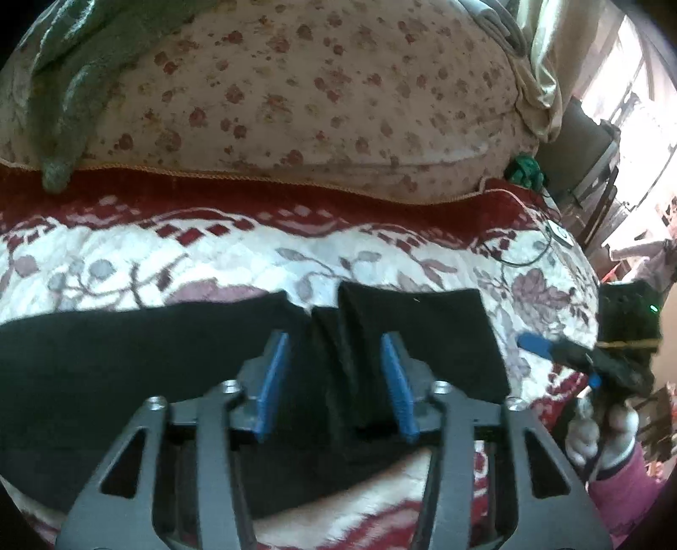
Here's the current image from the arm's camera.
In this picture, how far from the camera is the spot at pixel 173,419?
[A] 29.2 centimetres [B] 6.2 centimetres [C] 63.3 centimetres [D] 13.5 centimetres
[B] 6.2 centimetres

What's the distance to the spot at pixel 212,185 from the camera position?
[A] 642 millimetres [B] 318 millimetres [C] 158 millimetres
[B] 318 millimetres

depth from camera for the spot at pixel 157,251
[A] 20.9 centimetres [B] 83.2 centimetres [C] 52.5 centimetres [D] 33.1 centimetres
[A] 20.9 centimetres

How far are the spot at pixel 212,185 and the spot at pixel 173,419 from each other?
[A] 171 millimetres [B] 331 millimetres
[B] 331 millimetres

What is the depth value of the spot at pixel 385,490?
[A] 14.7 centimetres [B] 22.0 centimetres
[A] 14.7 centimetres

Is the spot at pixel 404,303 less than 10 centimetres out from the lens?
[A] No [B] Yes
[A] No

